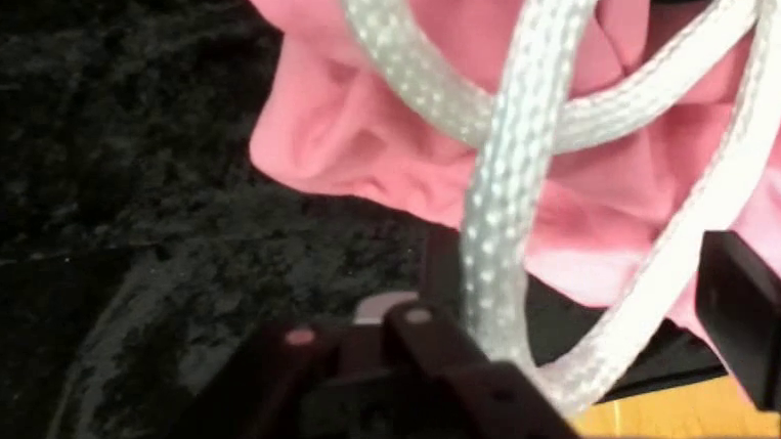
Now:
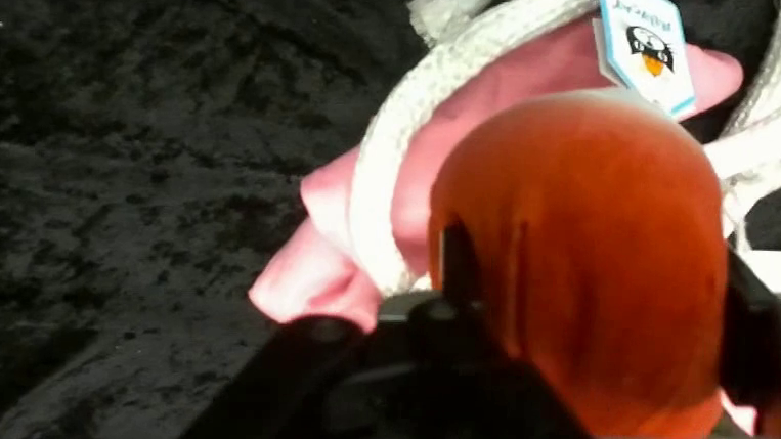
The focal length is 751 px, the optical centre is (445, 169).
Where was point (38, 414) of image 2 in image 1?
[109, 371]
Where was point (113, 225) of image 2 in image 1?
[93, 118]
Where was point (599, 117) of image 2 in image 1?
out of view
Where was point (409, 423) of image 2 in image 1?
on the gripper
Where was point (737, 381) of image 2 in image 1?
on the gripper
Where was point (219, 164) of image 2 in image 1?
[175, 6]
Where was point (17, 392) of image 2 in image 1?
[79, 347]
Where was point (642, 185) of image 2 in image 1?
out of view
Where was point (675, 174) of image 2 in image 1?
out of view
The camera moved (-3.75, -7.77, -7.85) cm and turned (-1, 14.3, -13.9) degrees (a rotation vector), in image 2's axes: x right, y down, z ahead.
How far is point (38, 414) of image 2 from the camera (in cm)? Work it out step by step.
Same point in image 1: (109, 371)
Lens distortion: small
Corrected for the turn = (109, 371) rotated by (1, -14.3, 13.9) degrees = (-194, 264)
Shift in x = -194 − 38 = -232 px
Pixels from centre = -194 − 445 = -639 px
Depth = (focal length × move right − pixels from centre × move ahead) / shift = (751 × (-3.75) − (-639) × (-7.85)) / (-232) = (-2816.25 − 5016.15) / (-232) = -7832.4 / (-232) = 33.8 cm
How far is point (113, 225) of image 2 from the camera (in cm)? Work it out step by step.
Same point in image 1: (93, 118)
Lens distortion: small
Corrected for the turn = (93, 118) rotated by (1, -14.3, 13.9) degrees = (-141, -27)
Shift in x = -141 − 113 = -254 px
Pixels from centre = -141 − 445 = -586 px
Depth = (focal length × move right − pixels from centre × move ahead) / shift = (751 × (-3.75) − (-586) × (-7.85)) / (-254) = (-2816.25 − 4600.1) / (-254) = -7416.35 / (-254) = 29.2 cm
